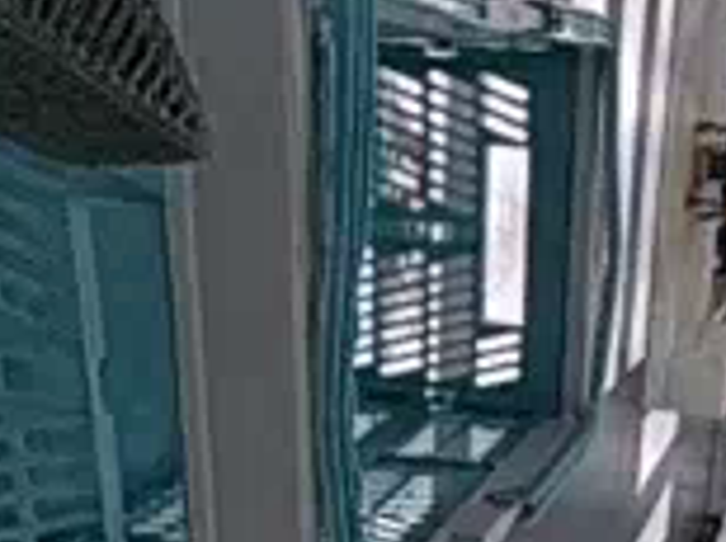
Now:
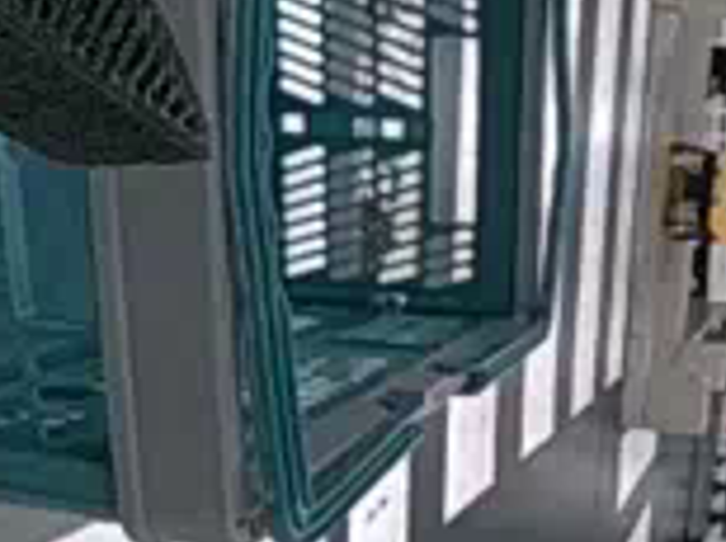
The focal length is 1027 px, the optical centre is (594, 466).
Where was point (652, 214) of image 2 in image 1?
[677, 194]
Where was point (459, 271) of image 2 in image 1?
[509, 370]
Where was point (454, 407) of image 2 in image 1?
hidden
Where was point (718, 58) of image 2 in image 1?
out of view
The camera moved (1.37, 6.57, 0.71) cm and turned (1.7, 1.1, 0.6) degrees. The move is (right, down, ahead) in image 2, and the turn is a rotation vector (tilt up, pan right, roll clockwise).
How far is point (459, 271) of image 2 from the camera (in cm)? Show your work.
Same point in image 1: (509, 370)
Lens distortion: small
With the camera's turn undone = (509, 370) rotated by (-1.7, -1.1, -0.6) degrees = (488, 402)
Parallax in y = 402 - 271 = 131 px
Pixels from centre = 402 - 466 = -64 px
Depth = (focal length * move down - pixels from centre * move ahead) / parallax = (1027 * 6.57 - (-64) * 0.71) / 131 = (6747.39 - (-45.44)) / 131 = 6792.83 / 131 = 51.9 cm
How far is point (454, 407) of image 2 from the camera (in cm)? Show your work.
Same point in image 1: hidden, so can't triangulate
Depth by eye ≈ 326.9 cm
